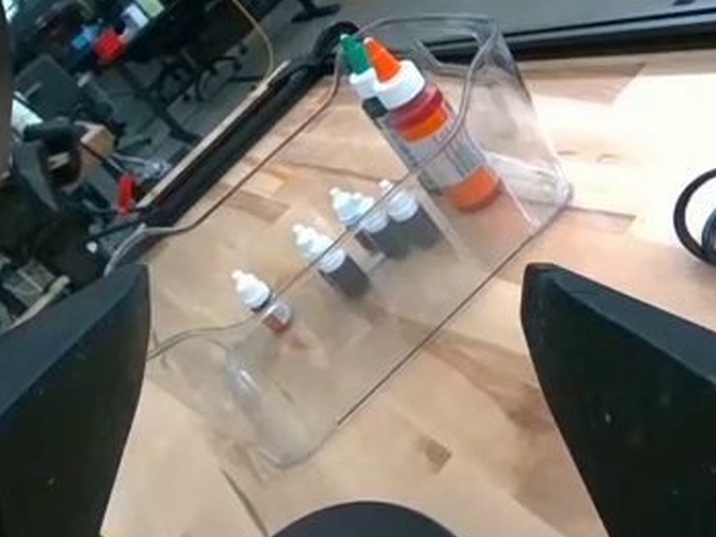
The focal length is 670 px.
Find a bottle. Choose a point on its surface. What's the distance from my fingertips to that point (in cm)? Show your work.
Where the fingertips would meet: at (354, 300), depth ≈ 10.9 cm
Bottle: at (421, 117), depth ≈ 38.0 cm
Ahead = object depth - fingertip depth = 38.0 - 10.9 = 27.1 cm
Right of the fingertips ≈ 6.4 cm
Down from the fingertips ≈ -5.8 cm
Total distance = √(ahead² + right² + down²) = √(27.1² + 6.4² + (-5.8)²) = 28.4 cm
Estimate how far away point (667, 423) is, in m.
0.079
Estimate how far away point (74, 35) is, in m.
4.228
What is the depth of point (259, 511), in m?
0.338
